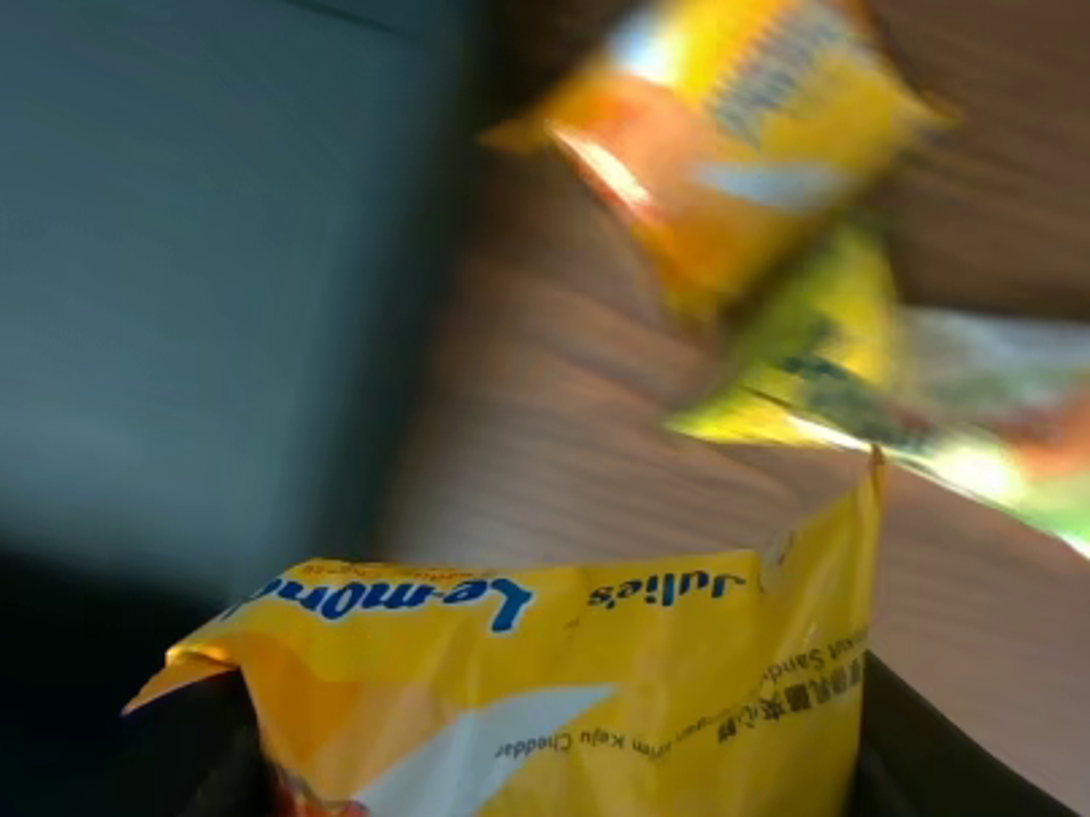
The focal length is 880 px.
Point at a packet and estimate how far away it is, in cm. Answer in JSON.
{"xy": [739, 112], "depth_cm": 17.2}
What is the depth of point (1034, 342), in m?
0.189
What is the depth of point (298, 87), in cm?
19.4
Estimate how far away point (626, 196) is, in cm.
17.5
